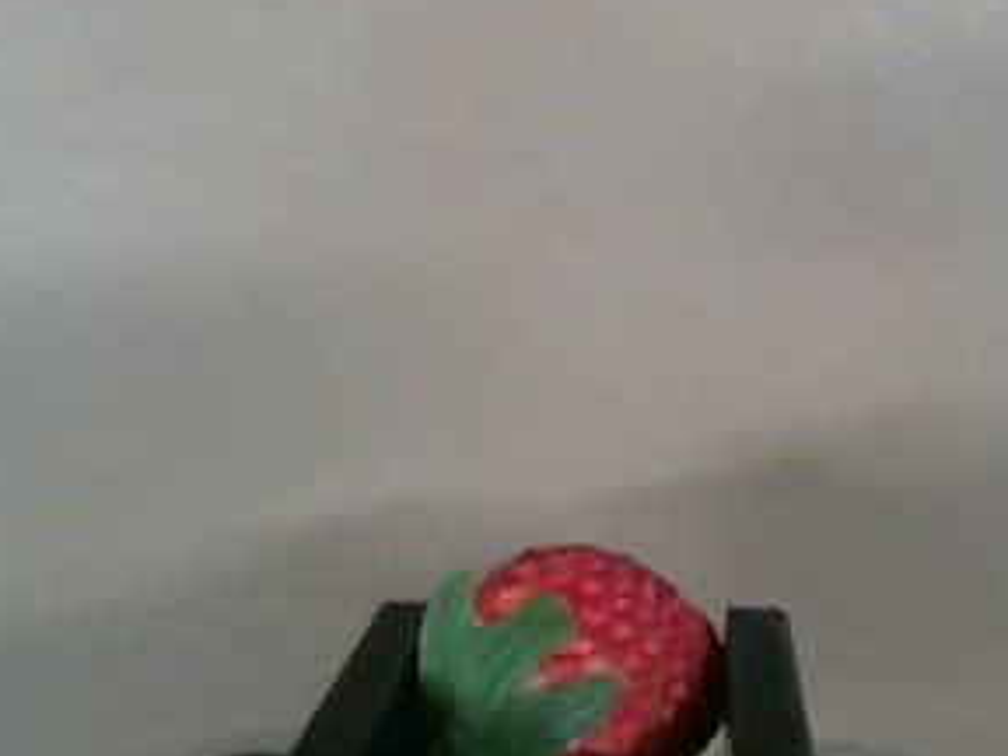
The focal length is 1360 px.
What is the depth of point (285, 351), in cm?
20.6
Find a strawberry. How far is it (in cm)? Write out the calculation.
Location: (568, 750)
Endpoints: (418, 708), (719, 708)
Size in the image = 719 - 418 = 301 px
Real size ~ 3.0 cm
Depth = focal length * real size / size in the image = 1360 * 3.0 / 301 = 13.6 cm
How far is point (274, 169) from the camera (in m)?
0.205
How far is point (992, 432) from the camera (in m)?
0.212
